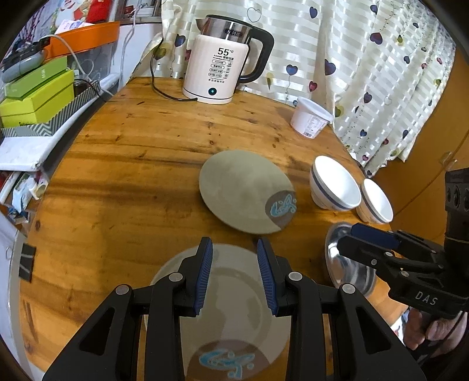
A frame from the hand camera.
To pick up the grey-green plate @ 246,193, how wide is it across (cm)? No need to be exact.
The grey-green plate @ 246,193: about 15 cm.

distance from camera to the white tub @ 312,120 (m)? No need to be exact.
Maybe 0.42 m.

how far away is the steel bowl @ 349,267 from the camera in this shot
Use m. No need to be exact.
Roughly 0.24 m from the viewpoint.

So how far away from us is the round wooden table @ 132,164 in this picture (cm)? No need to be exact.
The depth is 24 cm.

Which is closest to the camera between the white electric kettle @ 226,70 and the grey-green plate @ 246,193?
the grey-green plate

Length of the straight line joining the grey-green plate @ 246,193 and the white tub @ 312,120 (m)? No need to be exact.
Approximately 0.32 m.

